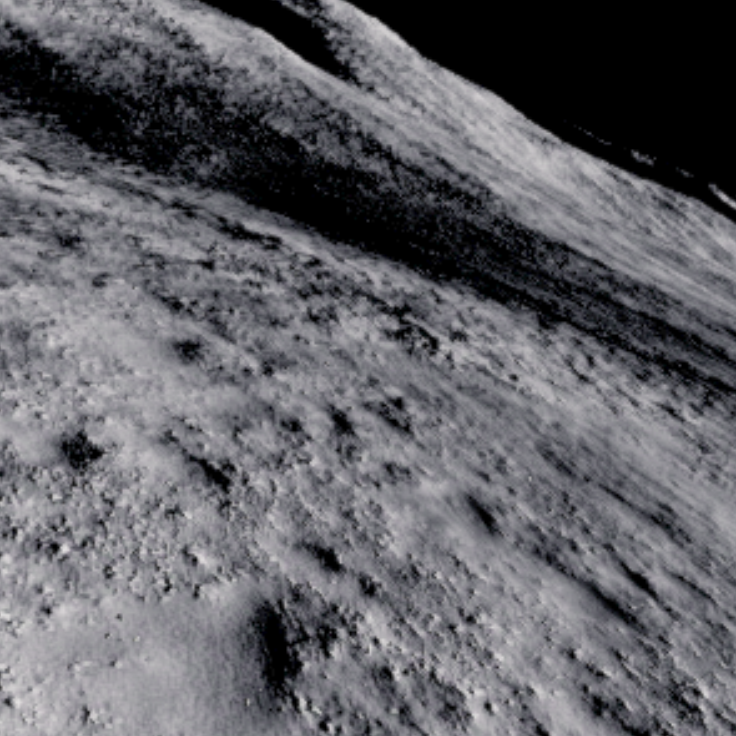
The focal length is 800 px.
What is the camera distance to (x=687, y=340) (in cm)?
4990

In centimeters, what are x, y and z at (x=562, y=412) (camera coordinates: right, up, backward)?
(425, -94, -1703)

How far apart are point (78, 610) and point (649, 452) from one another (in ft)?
45.7

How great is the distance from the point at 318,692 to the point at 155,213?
2072cm

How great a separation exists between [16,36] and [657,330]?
6637cm

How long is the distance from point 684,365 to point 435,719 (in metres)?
36.9

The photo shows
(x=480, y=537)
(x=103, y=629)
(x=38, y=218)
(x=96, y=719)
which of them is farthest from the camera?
(x=38, y=218)

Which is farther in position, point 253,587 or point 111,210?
point 111,210

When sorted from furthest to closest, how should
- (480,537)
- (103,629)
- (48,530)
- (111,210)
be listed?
(111,210) → (480,537) → (48,530) → (103,629)

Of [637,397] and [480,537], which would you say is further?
[637,397]

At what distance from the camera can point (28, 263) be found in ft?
38.2

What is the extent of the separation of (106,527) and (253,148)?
73057 millimetres

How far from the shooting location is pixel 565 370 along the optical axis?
2402 cm

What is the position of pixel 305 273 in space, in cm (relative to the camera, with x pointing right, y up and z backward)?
(-159, 278, -2316)

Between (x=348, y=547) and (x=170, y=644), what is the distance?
218 cm

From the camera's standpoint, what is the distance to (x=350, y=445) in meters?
9.49

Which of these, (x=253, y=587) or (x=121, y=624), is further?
(x=253, y=587)

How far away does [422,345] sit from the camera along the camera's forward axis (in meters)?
18.4

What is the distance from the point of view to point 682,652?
7497 mm

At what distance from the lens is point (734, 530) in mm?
13055

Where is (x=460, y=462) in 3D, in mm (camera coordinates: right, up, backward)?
(1260, -1168, -10509)

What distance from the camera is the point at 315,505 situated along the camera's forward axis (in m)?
7.49

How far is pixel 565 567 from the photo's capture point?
8395mm
